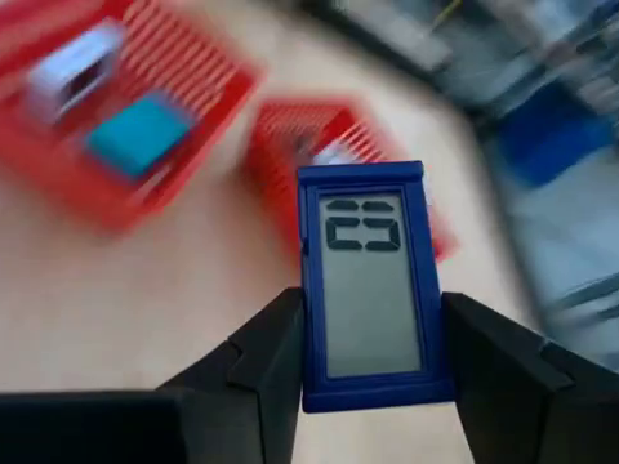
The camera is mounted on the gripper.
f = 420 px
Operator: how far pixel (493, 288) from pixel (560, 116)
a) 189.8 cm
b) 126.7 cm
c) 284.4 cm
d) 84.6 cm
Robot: c) 284.4 cm
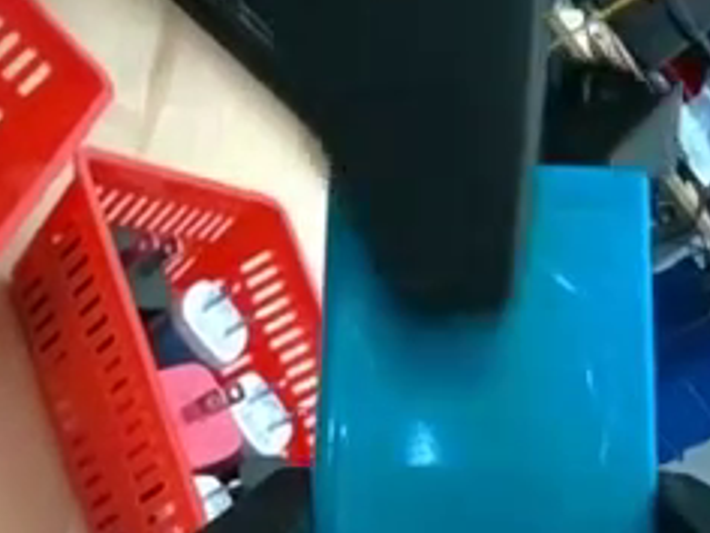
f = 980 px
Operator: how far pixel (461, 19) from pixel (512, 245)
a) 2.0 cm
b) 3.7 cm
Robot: a) 2.0 cm
